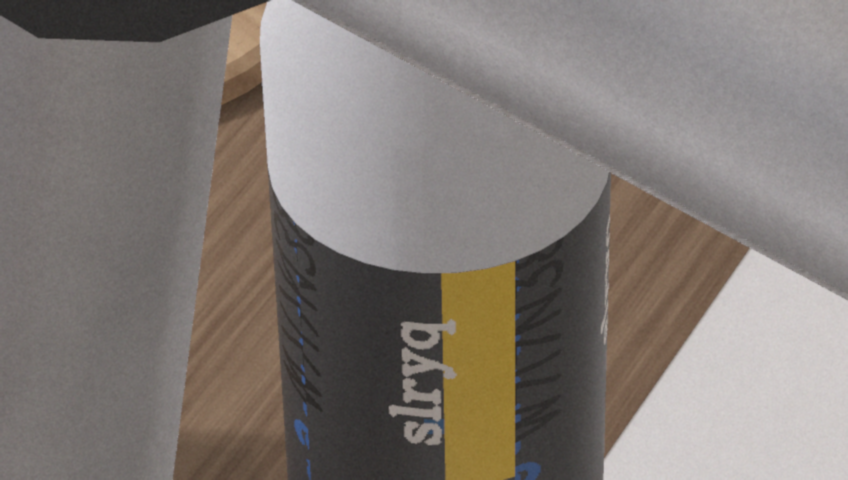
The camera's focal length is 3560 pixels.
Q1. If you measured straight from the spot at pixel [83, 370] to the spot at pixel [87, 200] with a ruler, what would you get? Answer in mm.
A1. The distance is about 32 millimeters.

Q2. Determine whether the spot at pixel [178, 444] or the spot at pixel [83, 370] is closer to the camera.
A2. It's the spot at pixel [83, 370].

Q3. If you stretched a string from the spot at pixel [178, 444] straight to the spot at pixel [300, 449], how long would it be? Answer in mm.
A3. Straight line: 111 millimeters.

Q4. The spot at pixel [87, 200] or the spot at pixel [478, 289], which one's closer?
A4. The spot at pixel [87, 200] sits closer.

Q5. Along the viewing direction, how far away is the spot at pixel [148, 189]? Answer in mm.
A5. Estimated at 493 millimeters.

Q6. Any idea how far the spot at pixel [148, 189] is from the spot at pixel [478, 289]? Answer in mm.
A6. 278 millimeters or so.

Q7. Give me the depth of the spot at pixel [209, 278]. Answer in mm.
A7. Looks like 979 millimeters.

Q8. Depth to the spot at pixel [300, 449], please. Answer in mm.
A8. 828 millimeters or so.

